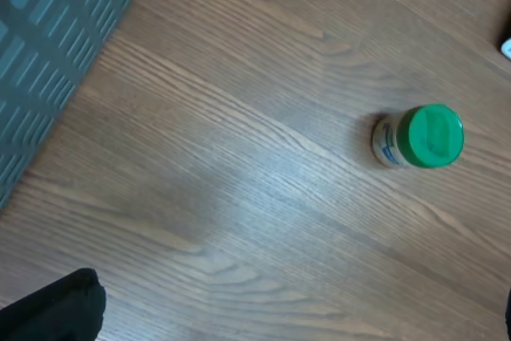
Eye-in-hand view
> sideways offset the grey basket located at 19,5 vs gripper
It comes to 13.5 centimeters left.
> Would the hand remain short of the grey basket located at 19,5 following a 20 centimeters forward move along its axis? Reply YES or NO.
NO
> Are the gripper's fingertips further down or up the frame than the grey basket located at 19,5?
In the frame, the gripper's fingertips appear further down.
